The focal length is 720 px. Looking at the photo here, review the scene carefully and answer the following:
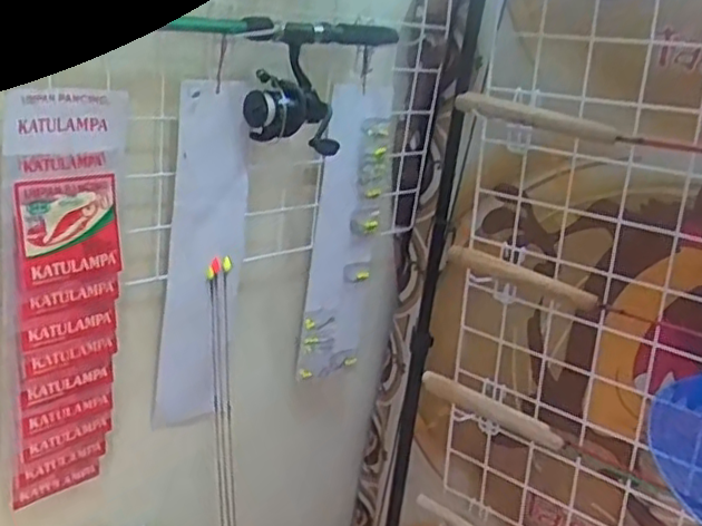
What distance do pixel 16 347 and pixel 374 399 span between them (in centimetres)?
61.5

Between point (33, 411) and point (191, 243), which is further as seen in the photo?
point (191, 243)

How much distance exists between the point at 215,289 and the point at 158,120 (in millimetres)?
206

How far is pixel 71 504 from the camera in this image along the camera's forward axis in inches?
31.89

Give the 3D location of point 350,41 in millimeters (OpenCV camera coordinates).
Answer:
(-1, -259, 848)

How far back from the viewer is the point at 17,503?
751 millimetres

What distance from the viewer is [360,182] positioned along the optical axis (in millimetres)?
935

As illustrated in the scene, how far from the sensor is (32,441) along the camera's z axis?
0.726 meters

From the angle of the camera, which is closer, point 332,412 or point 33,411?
point 33,411

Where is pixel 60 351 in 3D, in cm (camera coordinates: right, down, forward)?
(-28.4, 8.7, 70.8)

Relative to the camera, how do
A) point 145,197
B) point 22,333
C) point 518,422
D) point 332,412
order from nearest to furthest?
point 22,333, point 145,197, point 518,422, point 332,412

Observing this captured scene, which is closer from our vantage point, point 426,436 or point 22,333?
point 22,333

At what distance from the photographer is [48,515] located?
31.11 inches

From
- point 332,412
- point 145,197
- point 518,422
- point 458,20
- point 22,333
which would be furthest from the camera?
point 332,412

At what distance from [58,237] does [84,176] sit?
6.3cm

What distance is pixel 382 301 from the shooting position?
1.100m

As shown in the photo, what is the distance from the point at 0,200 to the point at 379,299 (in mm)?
579

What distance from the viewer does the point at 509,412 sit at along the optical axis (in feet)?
2.819

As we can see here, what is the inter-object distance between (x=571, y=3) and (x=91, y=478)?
740 millimetres

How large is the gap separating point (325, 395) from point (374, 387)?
0.406 ft

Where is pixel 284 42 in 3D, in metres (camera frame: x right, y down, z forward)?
(-0.072, -0.240, 0.789)

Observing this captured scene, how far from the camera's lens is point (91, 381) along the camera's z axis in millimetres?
752

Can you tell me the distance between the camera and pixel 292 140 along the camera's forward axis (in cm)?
86.8
